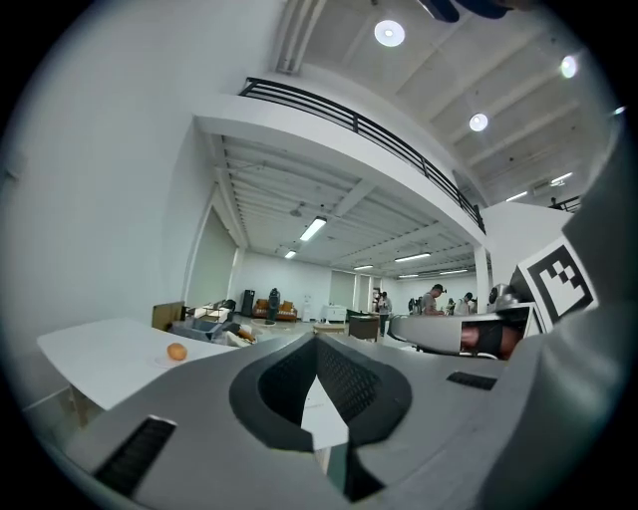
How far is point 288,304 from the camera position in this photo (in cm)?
573.5

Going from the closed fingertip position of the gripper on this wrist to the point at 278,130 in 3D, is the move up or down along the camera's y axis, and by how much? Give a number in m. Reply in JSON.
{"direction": "up", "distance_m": 1.110}

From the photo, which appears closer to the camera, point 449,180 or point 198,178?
point 198,178

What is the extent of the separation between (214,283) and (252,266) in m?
2.54

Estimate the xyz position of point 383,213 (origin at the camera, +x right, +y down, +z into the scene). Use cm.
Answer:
(118.0, -74.3, 258.3)

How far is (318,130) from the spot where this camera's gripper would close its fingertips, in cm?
163.6

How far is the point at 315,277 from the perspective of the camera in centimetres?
642.9

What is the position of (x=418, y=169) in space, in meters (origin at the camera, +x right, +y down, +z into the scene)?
(1.715, -1.460, 2.119)

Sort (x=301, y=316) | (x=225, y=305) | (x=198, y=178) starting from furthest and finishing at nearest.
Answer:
(x=301, y=316) > (x=225, y=305) > (x=198, y=178)

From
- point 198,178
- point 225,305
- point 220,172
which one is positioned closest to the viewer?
point 198,178

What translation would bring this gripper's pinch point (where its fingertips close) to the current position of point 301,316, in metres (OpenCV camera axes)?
(-0.725, 2.512, 5.758)

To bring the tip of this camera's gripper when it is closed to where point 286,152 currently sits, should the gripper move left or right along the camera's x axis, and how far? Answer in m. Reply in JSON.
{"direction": "left", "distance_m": 0.396}

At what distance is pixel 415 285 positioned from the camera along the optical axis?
18.910 feet

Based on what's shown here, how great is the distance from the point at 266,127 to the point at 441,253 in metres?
5.36

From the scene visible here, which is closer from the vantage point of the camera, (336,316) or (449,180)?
(449,180)

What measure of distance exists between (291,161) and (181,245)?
64.04 inches

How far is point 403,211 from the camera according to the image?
2.40 m

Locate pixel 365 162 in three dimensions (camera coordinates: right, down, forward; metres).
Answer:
(0.457, -0.902, 1.314)

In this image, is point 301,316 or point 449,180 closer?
point 449,180

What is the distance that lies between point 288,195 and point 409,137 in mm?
2945

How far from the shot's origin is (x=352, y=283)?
249.74 inches

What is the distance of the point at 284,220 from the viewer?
336.6 cm

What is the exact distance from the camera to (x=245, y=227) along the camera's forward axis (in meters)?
4.00

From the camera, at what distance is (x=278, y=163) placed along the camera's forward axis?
174.7cm

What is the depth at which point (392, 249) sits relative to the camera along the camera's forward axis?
14.255ft

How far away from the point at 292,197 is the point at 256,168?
776mm

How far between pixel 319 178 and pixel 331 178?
172 millimetres
